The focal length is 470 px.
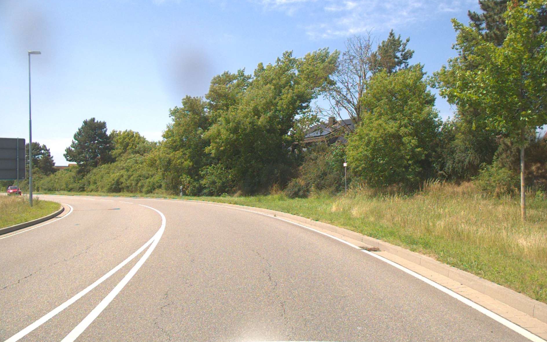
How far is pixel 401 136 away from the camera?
1039 inches

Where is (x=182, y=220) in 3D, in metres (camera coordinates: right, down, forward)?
(-3.19, 1.67, 16.45)

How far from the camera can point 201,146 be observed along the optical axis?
151ft

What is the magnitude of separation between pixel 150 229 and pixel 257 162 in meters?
24.8

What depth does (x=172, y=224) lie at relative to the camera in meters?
15.1

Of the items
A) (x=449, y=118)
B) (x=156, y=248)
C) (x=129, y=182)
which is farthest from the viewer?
(x=129, y=182)

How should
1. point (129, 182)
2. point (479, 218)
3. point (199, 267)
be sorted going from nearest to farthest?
point (199, 267) → point (479, 218) → point (129, 182)

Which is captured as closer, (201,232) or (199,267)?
(199,267)

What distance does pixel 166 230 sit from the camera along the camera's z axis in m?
13.2

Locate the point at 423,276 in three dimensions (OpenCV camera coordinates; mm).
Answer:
(2241, 1504, 6954)

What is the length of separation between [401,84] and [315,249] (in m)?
18.7

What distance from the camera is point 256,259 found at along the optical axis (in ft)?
27.8

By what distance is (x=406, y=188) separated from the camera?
24677mm

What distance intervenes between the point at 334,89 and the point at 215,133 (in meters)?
10.7

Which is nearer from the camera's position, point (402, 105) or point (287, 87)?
point (402, 105)

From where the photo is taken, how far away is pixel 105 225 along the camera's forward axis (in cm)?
1586

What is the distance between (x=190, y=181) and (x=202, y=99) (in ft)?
26.6

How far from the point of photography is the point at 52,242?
39.0 ft

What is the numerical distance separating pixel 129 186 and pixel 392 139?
4185 cm

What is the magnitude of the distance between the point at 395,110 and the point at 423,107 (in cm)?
353

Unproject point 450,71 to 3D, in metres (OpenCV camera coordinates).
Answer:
(8.74, -4.68, 22.95)

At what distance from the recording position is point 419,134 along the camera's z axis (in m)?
27.8
